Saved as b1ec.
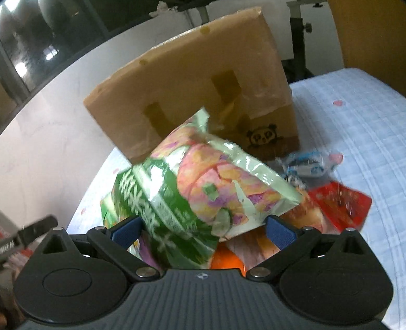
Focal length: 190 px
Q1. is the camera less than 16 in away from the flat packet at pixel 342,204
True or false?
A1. True

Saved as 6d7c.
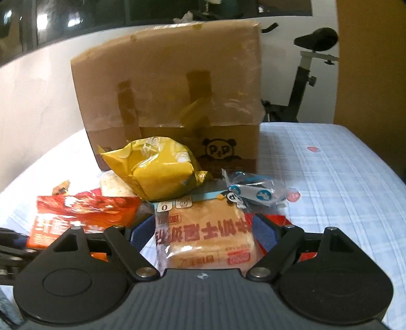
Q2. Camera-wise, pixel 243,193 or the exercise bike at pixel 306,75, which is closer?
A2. Pixel 243,193

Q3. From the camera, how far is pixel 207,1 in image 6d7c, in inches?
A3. 49.9 in

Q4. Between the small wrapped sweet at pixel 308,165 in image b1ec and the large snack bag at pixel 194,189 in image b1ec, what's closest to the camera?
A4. The large snack bag

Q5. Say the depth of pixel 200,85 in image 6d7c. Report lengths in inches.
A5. 9.0 in

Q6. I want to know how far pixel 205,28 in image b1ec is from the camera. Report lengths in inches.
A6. 7.2 in

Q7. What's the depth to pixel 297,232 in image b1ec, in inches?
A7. 3.3 in

